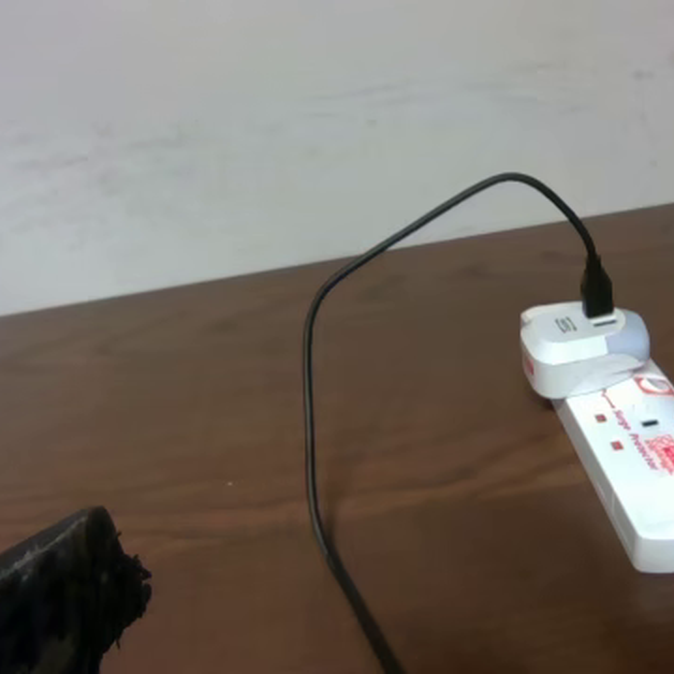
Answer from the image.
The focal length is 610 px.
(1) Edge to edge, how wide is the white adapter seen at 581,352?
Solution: Approximately 70 millimetres
